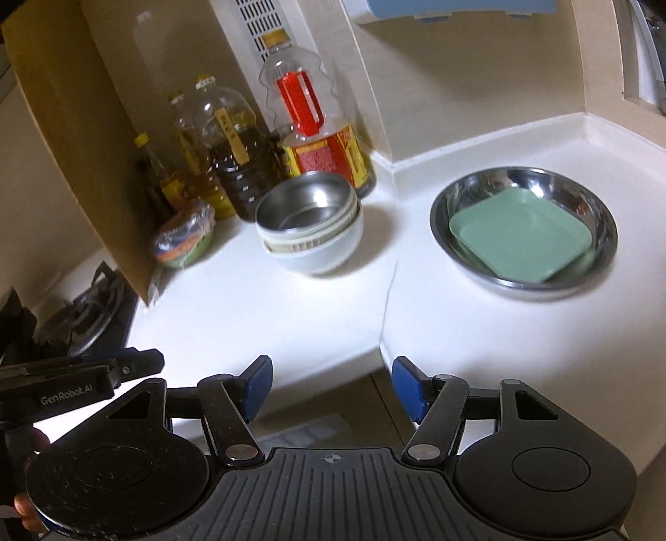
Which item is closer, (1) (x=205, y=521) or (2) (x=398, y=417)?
(1) (x=205, y=521)

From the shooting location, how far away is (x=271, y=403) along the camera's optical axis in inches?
11.95

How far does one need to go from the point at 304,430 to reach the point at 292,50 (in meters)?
0.542

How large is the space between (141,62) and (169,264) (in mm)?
478

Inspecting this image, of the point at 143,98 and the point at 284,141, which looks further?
the point at 143,98

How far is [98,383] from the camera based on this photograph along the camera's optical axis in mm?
141

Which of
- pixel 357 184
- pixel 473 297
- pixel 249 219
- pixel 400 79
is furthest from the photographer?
pixel 249 219

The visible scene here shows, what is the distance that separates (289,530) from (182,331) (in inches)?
16.78

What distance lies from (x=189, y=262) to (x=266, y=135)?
274mm

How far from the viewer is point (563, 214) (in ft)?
0.933

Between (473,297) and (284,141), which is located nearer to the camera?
(473,297)

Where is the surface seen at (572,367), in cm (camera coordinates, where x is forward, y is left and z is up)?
(20.5, -20.4, -6.7)

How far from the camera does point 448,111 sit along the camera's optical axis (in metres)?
0.383

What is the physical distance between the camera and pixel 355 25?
0.283 metres

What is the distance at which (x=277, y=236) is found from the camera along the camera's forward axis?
1.042 feet

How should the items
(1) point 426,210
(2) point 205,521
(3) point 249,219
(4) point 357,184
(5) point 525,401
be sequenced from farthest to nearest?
(3) point 249,219
(4) point 357,184
(1) point 426,210
(5) point 525,401
(2) point 205,521

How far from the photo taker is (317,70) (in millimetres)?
370

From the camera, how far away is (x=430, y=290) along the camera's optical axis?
31.8cm

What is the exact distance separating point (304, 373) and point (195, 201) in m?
0.442

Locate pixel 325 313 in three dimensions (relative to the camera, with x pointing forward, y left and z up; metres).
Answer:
(0.345, 0.010, -0.027)

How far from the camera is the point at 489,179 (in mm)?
351

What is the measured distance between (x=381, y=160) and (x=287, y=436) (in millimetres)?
435

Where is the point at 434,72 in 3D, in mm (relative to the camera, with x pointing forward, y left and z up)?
(342, -138, 299)
